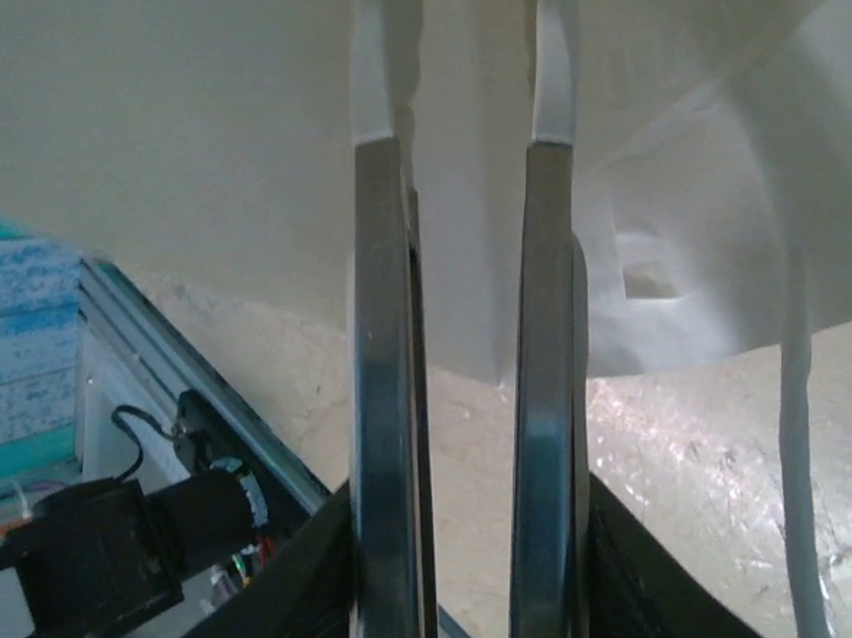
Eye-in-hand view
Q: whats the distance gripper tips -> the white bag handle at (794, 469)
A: 15 cm.
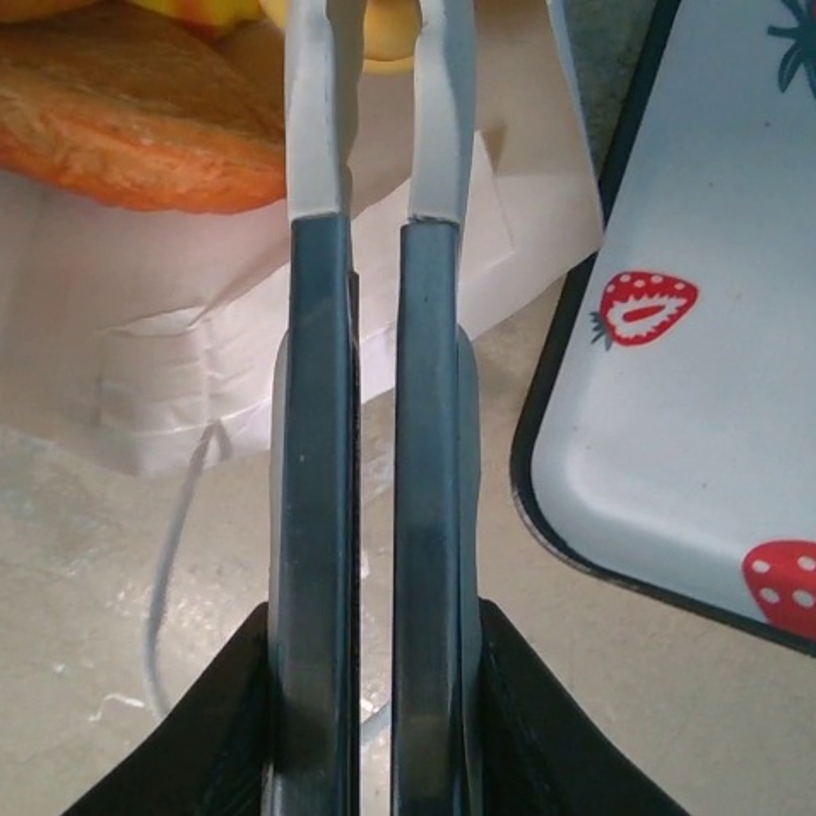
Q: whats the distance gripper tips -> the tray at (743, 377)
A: 23 cm.
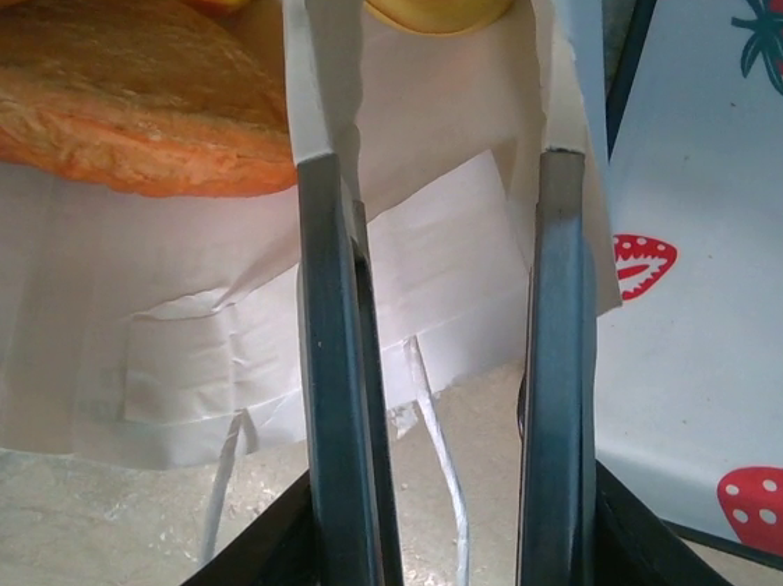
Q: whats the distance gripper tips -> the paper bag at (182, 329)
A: 13 cm.
